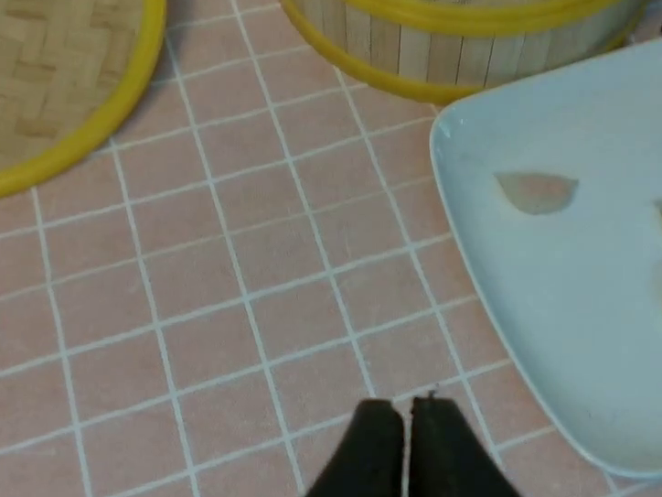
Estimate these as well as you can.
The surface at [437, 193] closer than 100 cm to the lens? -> Yes.
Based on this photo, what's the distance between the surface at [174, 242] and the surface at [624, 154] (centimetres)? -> 26.8
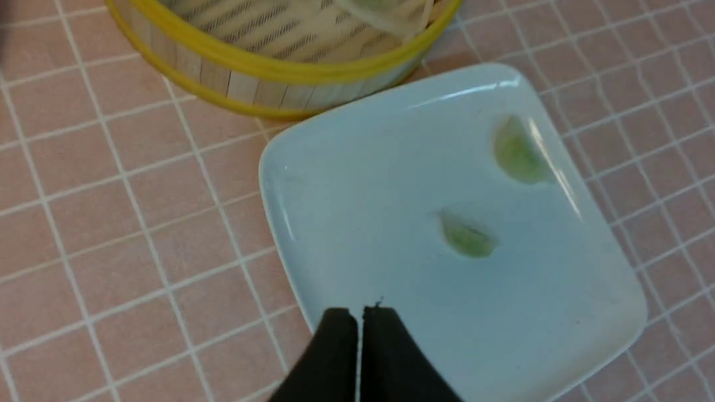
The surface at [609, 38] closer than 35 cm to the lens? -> No.
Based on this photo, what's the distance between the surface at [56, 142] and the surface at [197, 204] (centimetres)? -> 9.4
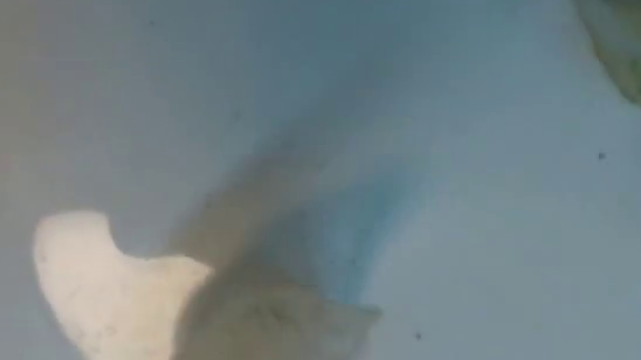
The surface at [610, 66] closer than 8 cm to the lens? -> No.
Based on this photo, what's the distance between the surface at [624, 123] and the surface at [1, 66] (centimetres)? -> 9.3
